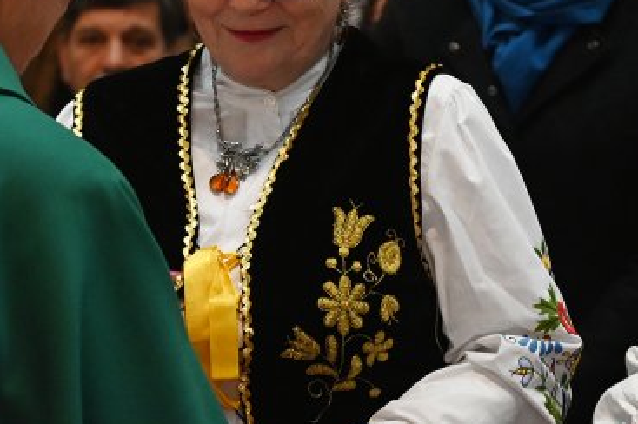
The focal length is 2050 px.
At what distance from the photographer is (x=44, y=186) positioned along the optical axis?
207 centimetres

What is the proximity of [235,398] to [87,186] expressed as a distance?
73 cm

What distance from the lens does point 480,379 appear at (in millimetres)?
2727

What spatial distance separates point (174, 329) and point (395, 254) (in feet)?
2.12

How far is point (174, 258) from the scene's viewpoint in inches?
111

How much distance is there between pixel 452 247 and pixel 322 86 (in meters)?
0.32

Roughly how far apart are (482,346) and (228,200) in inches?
16.0

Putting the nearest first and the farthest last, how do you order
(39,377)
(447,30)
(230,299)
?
1. (39,377)
2. (230,299)
3. (447,30)

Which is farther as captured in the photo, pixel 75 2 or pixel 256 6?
pixel 75 2

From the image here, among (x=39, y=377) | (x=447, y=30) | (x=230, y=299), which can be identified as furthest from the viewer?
(x=447, y=30)

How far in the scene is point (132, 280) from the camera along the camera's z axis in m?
2.13

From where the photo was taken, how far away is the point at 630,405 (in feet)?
9.10

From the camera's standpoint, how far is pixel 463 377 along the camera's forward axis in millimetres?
2723

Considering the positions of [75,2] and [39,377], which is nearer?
[39,377]

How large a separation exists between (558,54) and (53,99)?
47.2 inches

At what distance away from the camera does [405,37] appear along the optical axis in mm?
3937

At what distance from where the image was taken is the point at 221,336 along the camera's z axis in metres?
2.73

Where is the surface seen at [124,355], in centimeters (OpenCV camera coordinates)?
(-20, 15, 213)

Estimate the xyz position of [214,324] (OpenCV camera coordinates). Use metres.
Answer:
(-0.14, 0.15, 2.73)

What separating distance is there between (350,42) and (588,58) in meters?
0.95

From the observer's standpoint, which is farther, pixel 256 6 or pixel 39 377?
pixel 256 6

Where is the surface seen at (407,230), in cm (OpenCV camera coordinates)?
(12, 2, 276)

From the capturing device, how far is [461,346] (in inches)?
109
